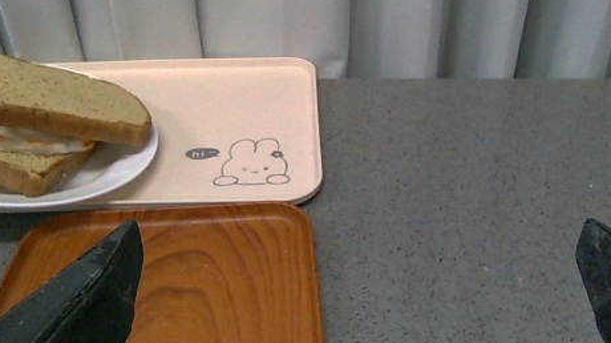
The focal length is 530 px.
Identify whether the slice near (27, 95) is left or right of the gripper in the image. Answer in JSON. Answer: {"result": "left"}
How far does the TCP still need to travel forward to reach the level of the slice near (27, 95), in mm? Answer in JSON. Answer: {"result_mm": 320}
